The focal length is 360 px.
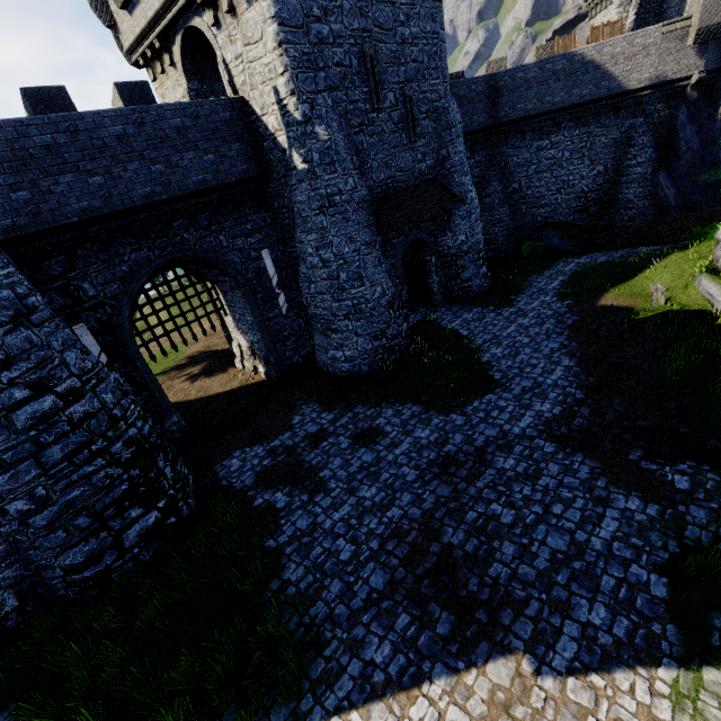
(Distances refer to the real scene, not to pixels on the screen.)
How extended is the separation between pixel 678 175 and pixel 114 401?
30.0 meters

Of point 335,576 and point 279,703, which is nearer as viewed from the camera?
point 279,703

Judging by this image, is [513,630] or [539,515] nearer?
[513,630]

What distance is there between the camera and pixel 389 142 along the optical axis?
15.2 metres

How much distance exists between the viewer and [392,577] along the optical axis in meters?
7.98

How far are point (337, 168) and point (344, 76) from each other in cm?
335

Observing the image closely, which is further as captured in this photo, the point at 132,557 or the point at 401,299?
the point at 401,299

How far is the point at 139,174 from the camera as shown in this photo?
1143cm

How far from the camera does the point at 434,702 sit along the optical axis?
592 centimetres

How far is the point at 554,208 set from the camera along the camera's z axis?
79.8 feet

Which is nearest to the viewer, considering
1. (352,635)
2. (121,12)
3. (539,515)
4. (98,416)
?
(352,635)

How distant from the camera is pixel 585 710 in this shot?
17.8ft

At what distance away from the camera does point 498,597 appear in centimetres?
700

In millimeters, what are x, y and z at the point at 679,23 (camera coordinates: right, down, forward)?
(16334, -17256, 18438)

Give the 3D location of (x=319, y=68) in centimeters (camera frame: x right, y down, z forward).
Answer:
(-139, -988, 1218)

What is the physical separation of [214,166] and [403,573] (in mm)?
14200

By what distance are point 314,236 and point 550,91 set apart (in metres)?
18.0

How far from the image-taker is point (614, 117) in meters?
21.1

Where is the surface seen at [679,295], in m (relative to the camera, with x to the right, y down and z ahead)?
(13.29, -2.70, 15.00)

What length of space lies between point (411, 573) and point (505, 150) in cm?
2510

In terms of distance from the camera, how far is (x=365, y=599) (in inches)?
305

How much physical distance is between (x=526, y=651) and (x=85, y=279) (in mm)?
14700

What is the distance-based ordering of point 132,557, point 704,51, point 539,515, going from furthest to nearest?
point 704,51, point 132,557, point 539,515
